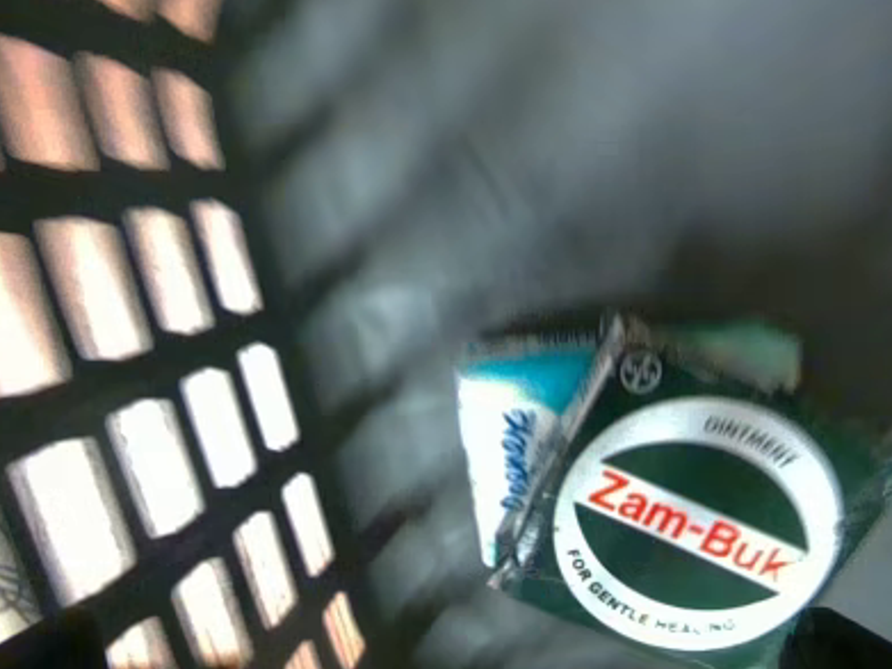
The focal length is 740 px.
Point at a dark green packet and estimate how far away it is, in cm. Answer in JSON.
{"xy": [712, 494], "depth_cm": 14.6}
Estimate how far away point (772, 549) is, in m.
0.148
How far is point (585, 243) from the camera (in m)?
0.186
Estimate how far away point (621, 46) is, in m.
0.174
